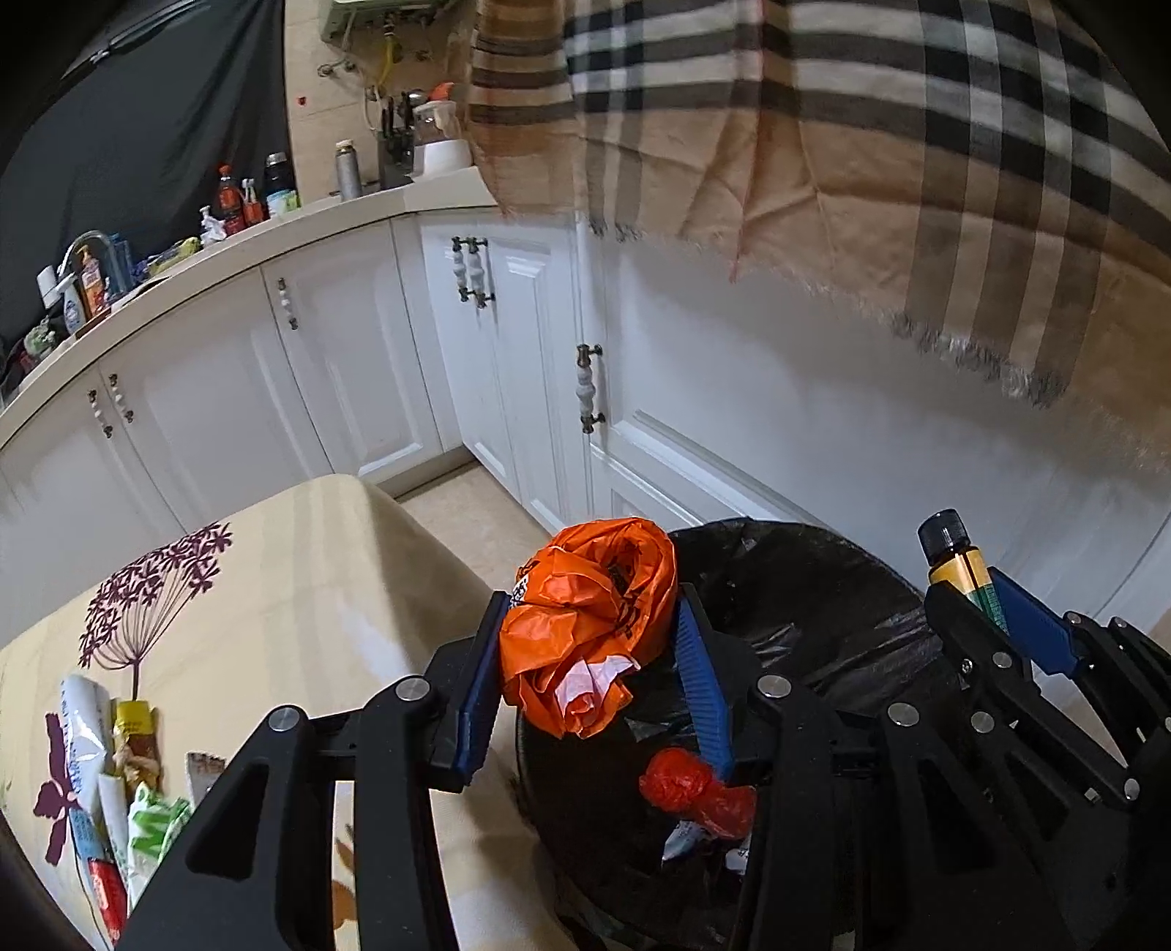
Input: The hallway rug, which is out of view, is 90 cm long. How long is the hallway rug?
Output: 90 cm
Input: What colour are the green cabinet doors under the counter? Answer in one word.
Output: White
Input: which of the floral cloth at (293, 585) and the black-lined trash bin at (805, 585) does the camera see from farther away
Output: black-lined trash bin
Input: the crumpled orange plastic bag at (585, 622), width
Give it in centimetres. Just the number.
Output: 3.9
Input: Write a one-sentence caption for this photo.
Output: Grippers handle rubbish above a lined bin in a kitchen.
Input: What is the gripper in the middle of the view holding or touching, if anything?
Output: It is holding a crumpled orange plastic bag.
